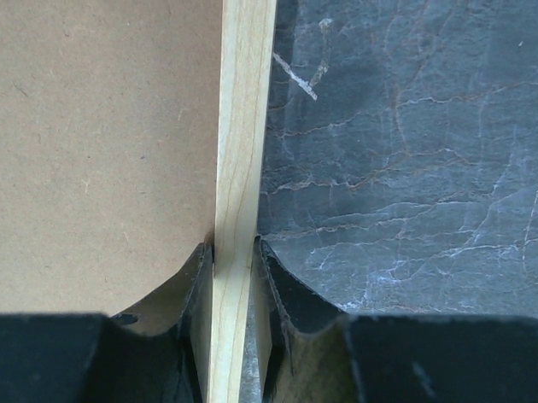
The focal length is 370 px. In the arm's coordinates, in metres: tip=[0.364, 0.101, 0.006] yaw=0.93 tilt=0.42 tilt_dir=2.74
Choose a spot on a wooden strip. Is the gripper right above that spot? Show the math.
Wooden strip: at (235, 107)
Where the gripper would land: (233, 247)
Error right in the picture: about 0.000 m
Error up in the picture: about 0.056 m
Picture right, in the arm's axes = (cos(yaw), sin(yaw)) = (cos(0.93), sin(0.93)) = (0.598, 0.802)
Picture up, in the arm's axes = (-sin(yaw), cos(yaw)) = (-0.802, 0.598)
Move = error right * picture right + error up * picture up = 0.000 * (0.598, 0.802) + 0.056 * (-0.802, 0.598) = (-0.045, 0.033) m
Target = tip + move = (0.364, 0.101) + (-0.045, 0.033) = (0.319, 0.134) m
Length of the move = sqrt((-0.045)^2 + 0.033^2) = 0.056 m
Lined up (within 0.02 m)? 0.056 >= 0.02, so no
